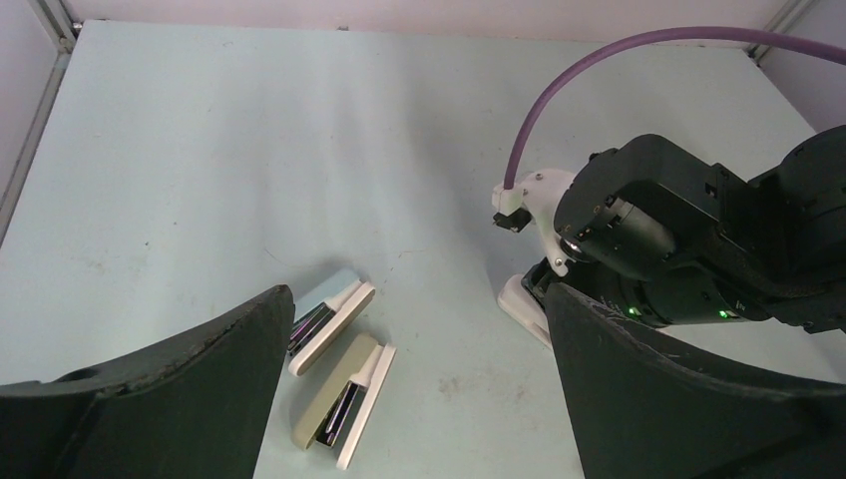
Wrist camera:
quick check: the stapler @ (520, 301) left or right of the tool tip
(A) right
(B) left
(A)
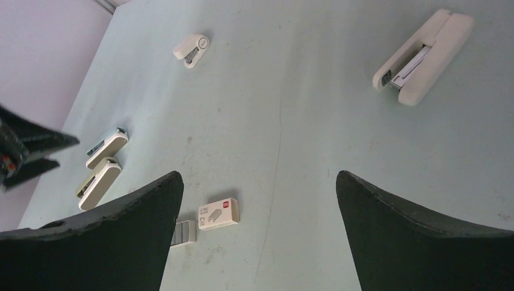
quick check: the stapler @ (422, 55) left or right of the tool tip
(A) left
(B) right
(B)
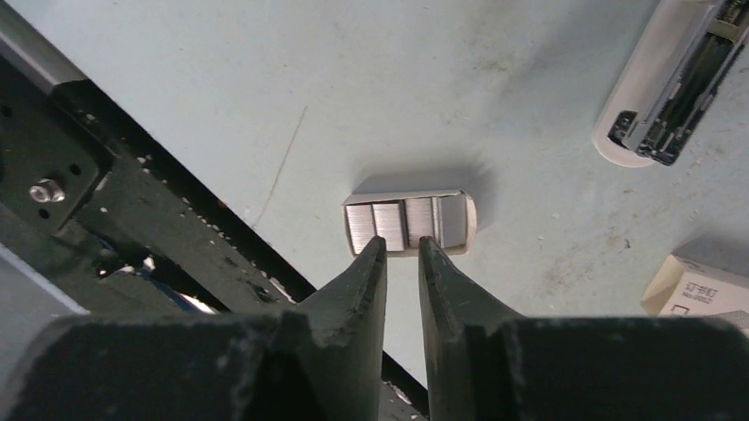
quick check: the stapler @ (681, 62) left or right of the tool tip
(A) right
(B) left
(A)
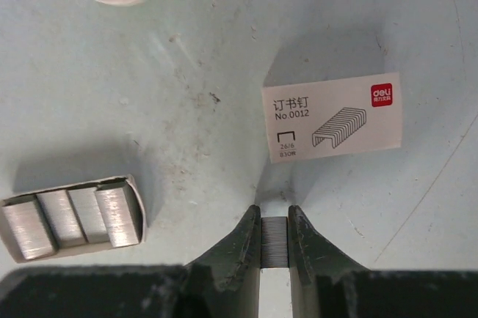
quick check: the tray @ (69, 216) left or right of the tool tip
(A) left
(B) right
(A)
